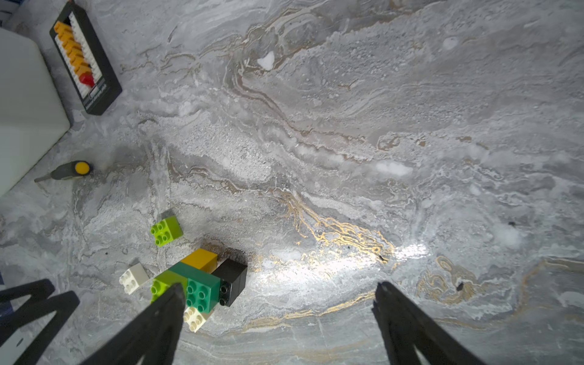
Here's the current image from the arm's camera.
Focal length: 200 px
<question>If grasping right here misses the screwdriver located at x=67, y=171, should the retry be further to the right or left in the camera view?
(a) right
(b) left</question>
<answer>b</answer>
<question>Which image half, right or left, should the arm drop a lid in so it is on the other side from the screwdriver located at x=67, y=171?
(a) right
(b) left</question>
<answer>a</answer>
